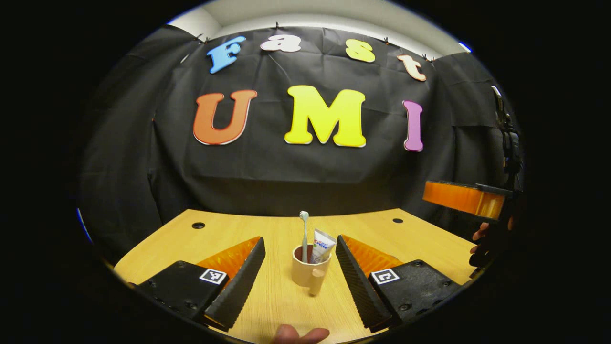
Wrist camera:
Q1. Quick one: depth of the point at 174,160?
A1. 507 millimeters

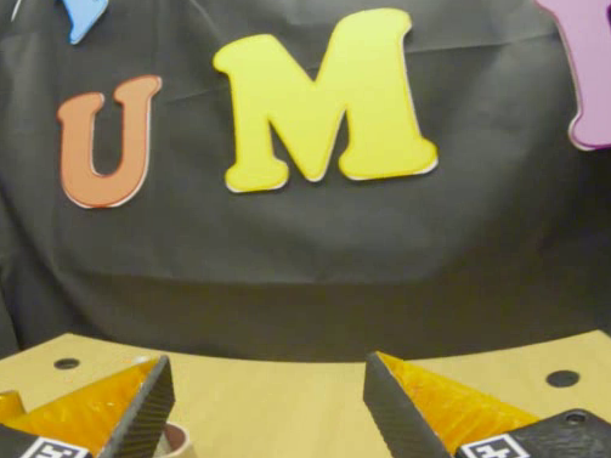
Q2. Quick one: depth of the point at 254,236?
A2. 674 millimeters

